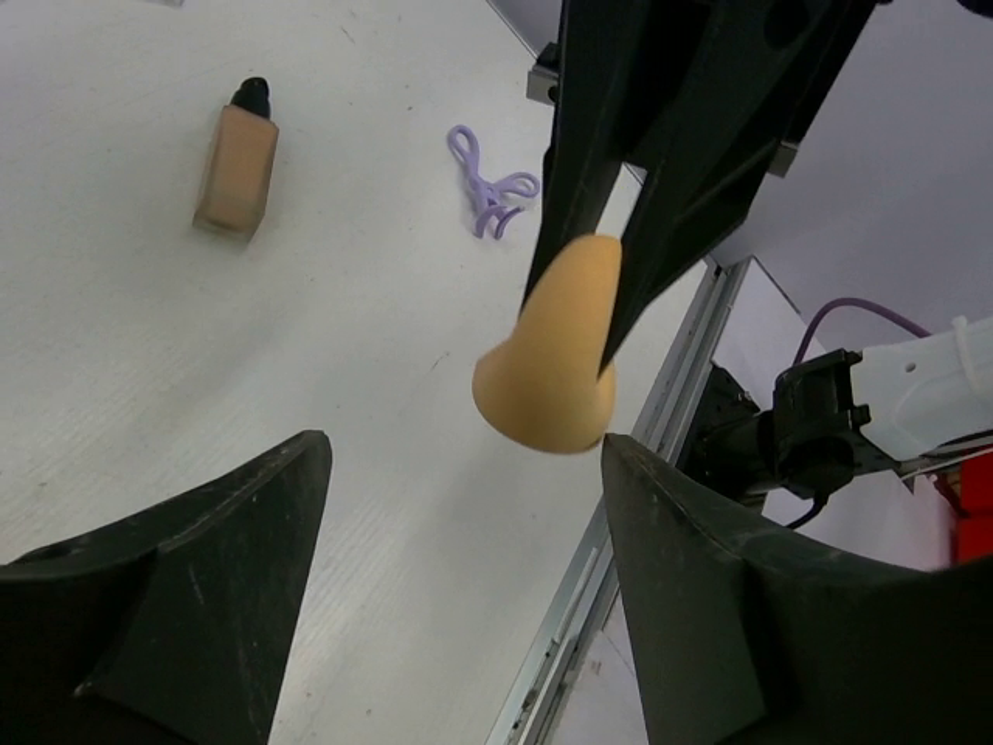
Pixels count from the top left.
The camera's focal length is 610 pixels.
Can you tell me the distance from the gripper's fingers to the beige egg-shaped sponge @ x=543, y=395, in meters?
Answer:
0.030 meters
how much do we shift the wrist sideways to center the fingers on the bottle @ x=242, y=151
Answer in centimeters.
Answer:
left by 12.9 centimeters
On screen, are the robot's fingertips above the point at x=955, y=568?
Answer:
yes
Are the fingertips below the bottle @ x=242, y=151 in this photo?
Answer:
yes
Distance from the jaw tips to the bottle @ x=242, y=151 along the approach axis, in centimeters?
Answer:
22.5 centimeters
